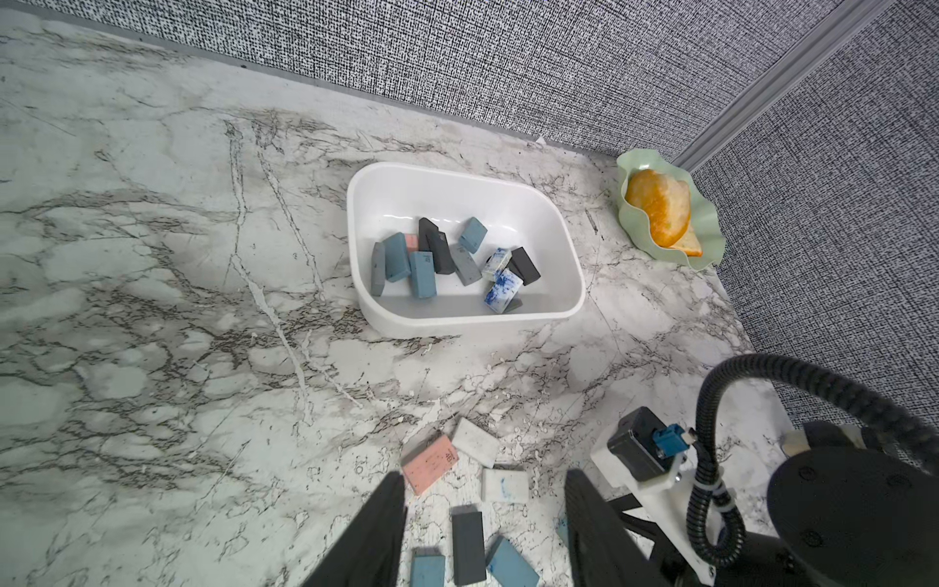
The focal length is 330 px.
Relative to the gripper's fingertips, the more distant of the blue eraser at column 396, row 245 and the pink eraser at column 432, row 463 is the blue eraser.
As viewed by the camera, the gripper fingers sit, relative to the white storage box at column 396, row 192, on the right.
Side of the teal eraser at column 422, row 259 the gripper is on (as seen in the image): right
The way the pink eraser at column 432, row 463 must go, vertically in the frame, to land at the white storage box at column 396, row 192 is up.
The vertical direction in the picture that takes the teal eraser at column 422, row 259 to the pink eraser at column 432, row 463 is down.
